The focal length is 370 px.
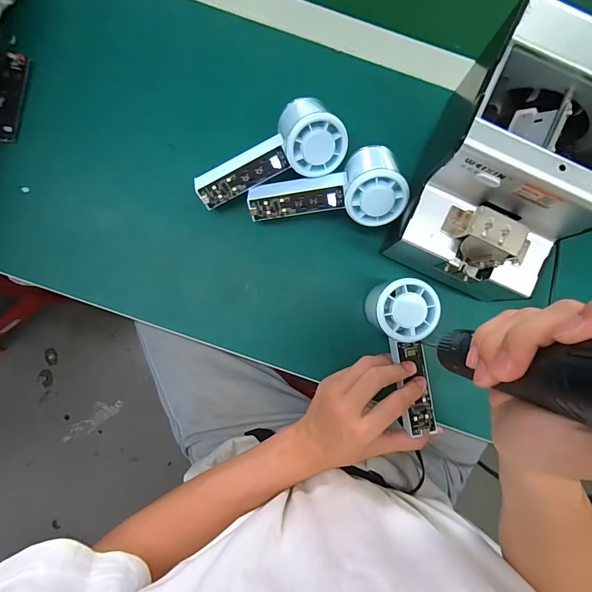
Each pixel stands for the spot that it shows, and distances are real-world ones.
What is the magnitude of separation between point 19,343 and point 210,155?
3.234ft

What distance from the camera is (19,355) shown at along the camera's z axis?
1.056 meters

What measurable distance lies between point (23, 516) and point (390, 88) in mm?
1361

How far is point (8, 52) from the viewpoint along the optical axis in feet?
1.277

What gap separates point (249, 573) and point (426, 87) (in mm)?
473

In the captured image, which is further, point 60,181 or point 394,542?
point 60,181

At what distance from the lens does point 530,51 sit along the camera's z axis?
25.8cm

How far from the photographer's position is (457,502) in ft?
1.871

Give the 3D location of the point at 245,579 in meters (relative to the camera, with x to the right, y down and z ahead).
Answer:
(-0.033, 0.189, 0.241)

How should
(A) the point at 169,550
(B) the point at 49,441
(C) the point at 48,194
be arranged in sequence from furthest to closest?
(B) the point at 49,441 > (C) the point at 48,194 > (A) the point at 169,550

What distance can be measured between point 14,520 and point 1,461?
0.180 metres

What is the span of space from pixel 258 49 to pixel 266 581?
1.600 feet

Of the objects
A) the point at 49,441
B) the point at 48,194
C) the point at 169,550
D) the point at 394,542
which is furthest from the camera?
the point at 49,441

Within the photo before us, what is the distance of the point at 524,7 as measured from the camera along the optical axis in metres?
0.258

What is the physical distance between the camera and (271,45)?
1.332ft

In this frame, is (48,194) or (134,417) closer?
(48,194)

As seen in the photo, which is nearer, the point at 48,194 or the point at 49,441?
the point at 48,194

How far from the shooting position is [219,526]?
0.336 meters

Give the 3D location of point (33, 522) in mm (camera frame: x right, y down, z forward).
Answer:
(-745, 644, 1038)

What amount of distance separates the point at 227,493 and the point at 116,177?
340 millimetres

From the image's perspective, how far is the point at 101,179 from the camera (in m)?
0.389

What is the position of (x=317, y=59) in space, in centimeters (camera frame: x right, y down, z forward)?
(2.4, -25.9, 40.7)

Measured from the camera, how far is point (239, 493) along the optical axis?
0.352 metres
